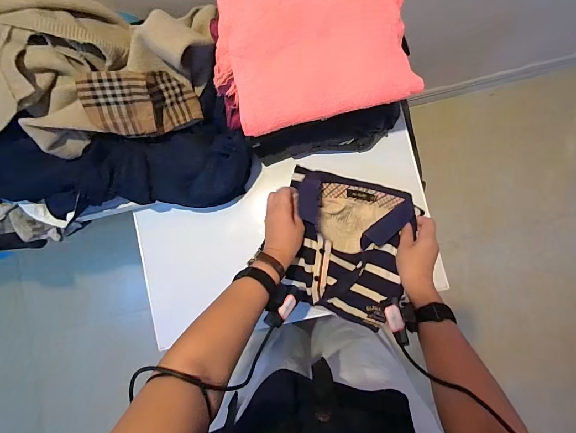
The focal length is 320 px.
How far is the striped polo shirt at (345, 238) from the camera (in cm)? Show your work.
Endpoints: (359, 180), (338, 315)
Actual size ~ 24.3 cm
Apparent size = sqrt((359 - 338)**2 + (315 - 180)**2) = 137 px
Depth = focal length * actual size / apparent size = 320 * 24.3 / 137 = 56.8 cm
